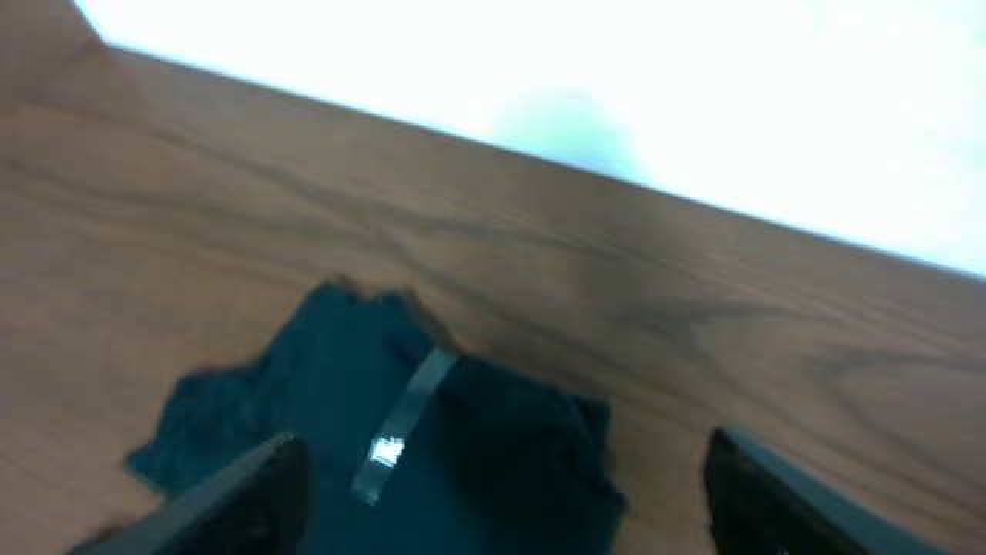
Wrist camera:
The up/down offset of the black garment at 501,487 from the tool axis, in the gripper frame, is 4in down.
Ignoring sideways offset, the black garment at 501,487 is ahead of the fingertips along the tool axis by 4in.
